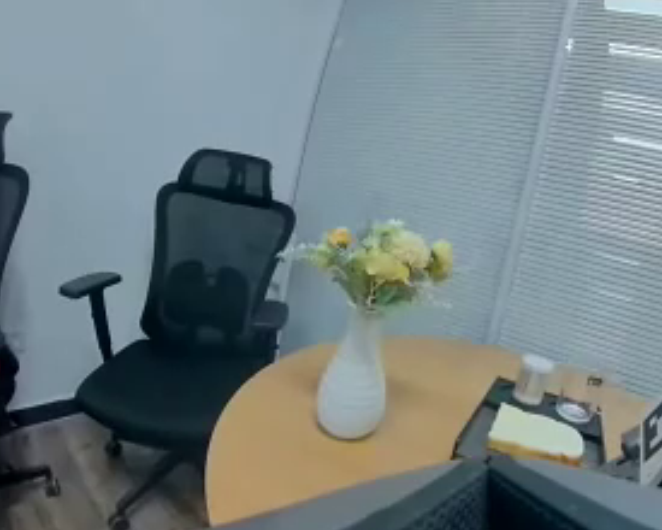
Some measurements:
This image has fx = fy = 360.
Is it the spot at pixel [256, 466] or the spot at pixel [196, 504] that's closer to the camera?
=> The spot at pixel [256, 466], I think.
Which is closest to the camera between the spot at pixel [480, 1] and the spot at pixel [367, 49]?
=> It's the spot at pixel [480, 1].
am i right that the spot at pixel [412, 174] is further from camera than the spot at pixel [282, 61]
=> No
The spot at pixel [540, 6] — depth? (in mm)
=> Estimated at 973 mm.
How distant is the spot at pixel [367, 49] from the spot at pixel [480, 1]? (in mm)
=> About 537 mm.
